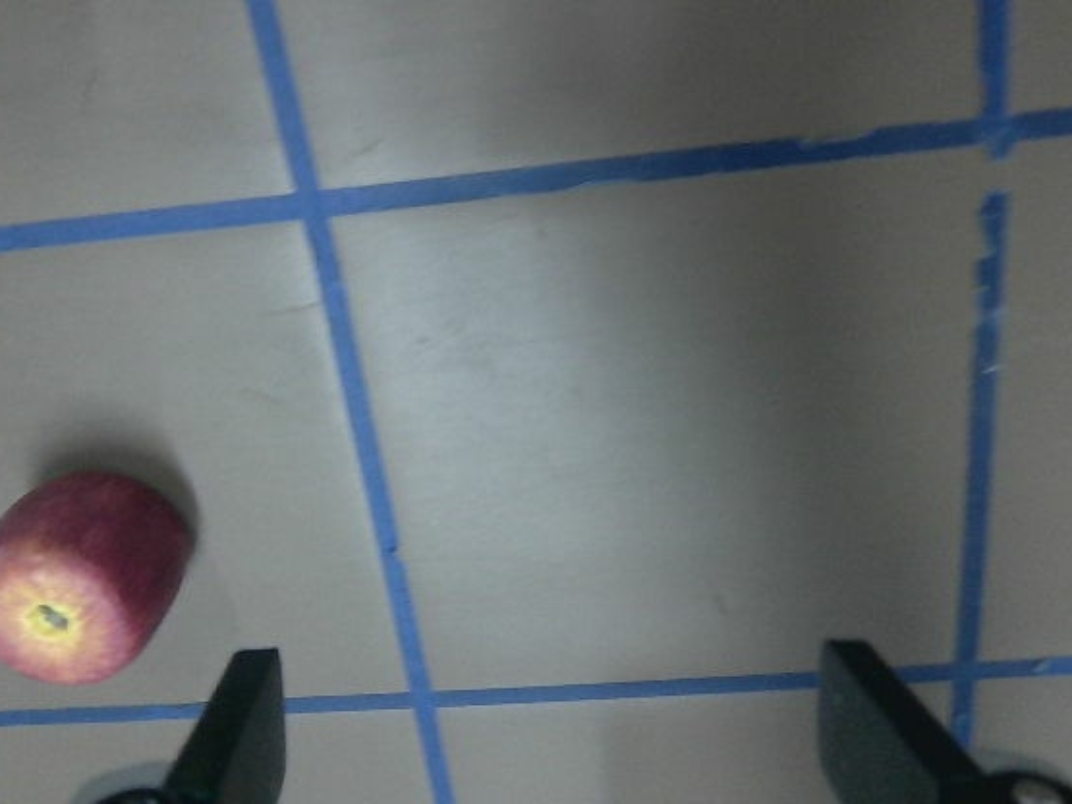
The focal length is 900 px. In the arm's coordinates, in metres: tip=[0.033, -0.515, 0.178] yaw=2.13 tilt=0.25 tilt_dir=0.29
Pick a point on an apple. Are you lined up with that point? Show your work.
Apple: at (78, 571)
Going straight down, the gripper lands at: (545, 319)
Offset right in the picture ≈ -0.169 m
Offset up in the picture ≈ -0.078 m
Picture right, in the arm's axes = (cos(yaw), sin(yaw)) = (cos(2.13), sin(2.13)) = (-0.531, 0.848)
Picture up, in the arm's axes = (-sin(yaw), cos(yaw)) = (-0.848, -0.531)
Move = offset right × picture right + offset up × picture up = -0.169 × (-0.531, 0.848) + (-0.078) × (-0.848, -0.531) = (0.156, -0.102) m
New position = tip + move = (0.033, -0.515) + (0.156, -0.102) = (0.189, -0.617) m
Length of the move = √(0.156² + (-0.102)²) = 0.186 m
Lined up (within 0.02 m)? 0.186 ≥ 0.02, so no
